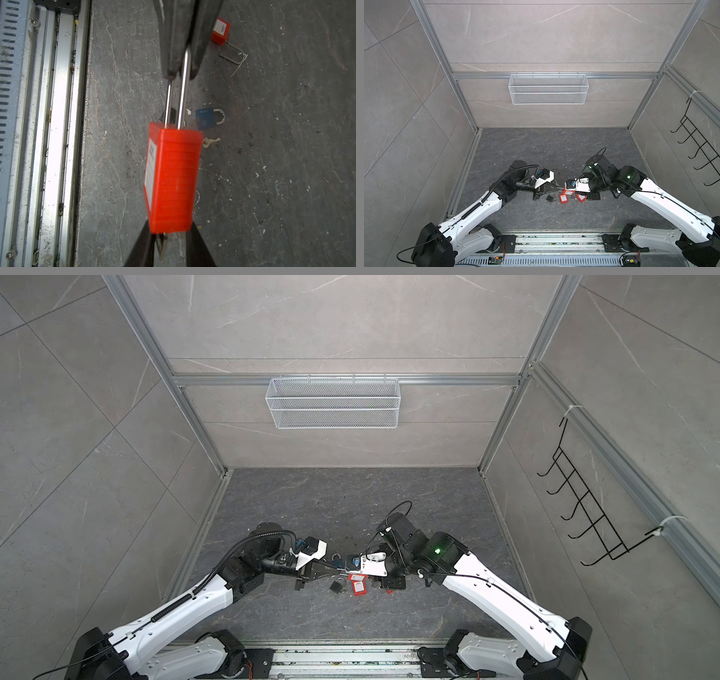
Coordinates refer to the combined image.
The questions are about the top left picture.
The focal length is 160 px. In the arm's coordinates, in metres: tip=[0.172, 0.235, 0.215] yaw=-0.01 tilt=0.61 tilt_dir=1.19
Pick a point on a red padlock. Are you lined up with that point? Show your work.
Red padlock: pixel (172, 181)
Where the gripper would land if lowered straight down: (141, 176)
Error right in the image ≈ -0.005 m (as if seen from straight overhead; perspective puts the point's pixel right of the landing spot)
Error up in the image ≈ 0.030 m (as if seen from straight overhead; perspective puts the point's pixel below the landing spot)
Image right, in the arm's axes = (cos(yaw), sin(yaw)) = (cos(-0.01), sin(-0.01)) = (1.000, -0.010)
Image up, in the arm's axes = (-sin(yaw), cos(yaw)) = (0.010, 1.000)
Move = error right · image right + error up · image up = -0.005 · (1.000, -0.010) + 0.030 · (0.010, 1.000) = (-0.005, 0.030) m
New position = tip + move = (0.172, 0.235) + (-0.005, 0.030) = (0.167, 0.265) m
Length of the move = √((-0.005)² + 0.030²) = 0.030 m
Lined up (within 0.02 m)? 0.030 ≥ 0.02, so no
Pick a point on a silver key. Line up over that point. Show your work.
Silver key: pixel (161, 247)
Where the gripper would land if lowered straight down: (141, 176)
Error right in the image ≈ -0.009 m (as if seen from straight overhead; perspective puts the point's pixel right of the landing spot)
Error up in the image ≈ 0.003 m
Image right, in the arm's axes = (cos(yaw), sin(yaw)) = (cos(-0.01), sin(-0.01)) = (1.000, -0.010)
Image up, in the arm's axes = (-sin(yaw), cos(yaw)) = (0.010, 1.000)
Move = error right · image right + error up · image up = -0.009 · (1.000, -0.010) + 0.003 · (0.010, 1.000) = (-0.009, 0.003) m
New position = tip + move = (0.172, 0.235) + (-0.009, 0.003) = (0.163, 0.238) m
Length of the move = √((-0.009)² + 0.003²) = 0.009 m
Lined up to begin with (within 0.02 m)? 0.009 < 0.02, so yes
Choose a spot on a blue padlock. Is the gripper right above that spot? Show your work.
Blue padlock: pixel (206, 117)
Where the gripper would land if lowered straight down: (141, 176)
Error right in the image ≈ 0.124 m
Error up in the image ≈ 0.105 m
Image right, in the arm's axes = (cos(yaw), sin(yaw)) = (cos(-0.01), sin(-0.01)) = (1.000, -0.010)
Image up, in the arm's axes = (-sin(yaw), cos(yaw)) = (0.010, 1.000)
Move = error right · image right + error up · image up = 0.124 · (1.000, -0.010) + 0.105 · (0.010, 1.000) = (0.125, 0.104) m
New position = tip + move = (0.172, 0.235) + (0.125, 0.104) = (0.297, 0.339) m
Length of the move = √(0.125² + 0.104²) = 0.163 m
Lined up (within 0.02 m)? 0.163 ≥ 0.02, so no
